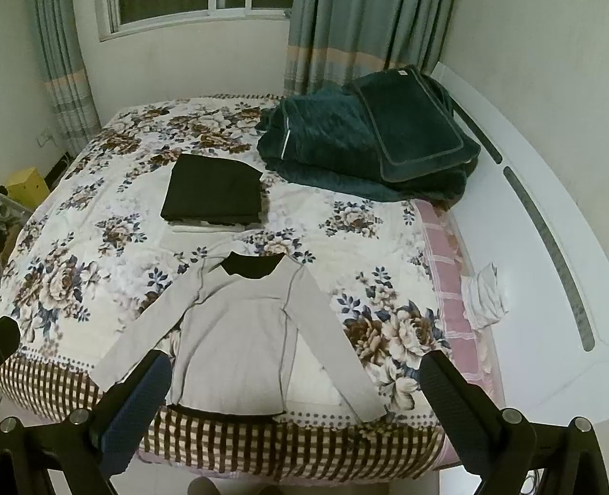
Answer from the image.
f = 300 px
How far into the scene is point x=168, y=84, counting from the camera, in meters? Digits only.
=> 1.71
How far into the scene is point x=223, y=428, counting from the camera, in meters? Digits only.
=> 0.59
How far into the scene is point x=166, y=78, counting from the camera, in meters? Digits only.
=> 1.67
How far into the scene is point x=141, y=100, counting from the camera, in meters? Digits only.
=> 1.78
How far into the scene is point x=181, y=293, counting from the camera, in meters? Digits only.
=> 0.81
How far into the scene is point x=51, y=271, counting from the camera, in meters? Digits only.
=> 0.78
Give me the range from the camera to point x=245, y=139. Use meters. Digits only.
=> 1.31
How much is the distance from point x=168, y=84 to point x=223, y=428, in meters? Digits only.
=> 2.09
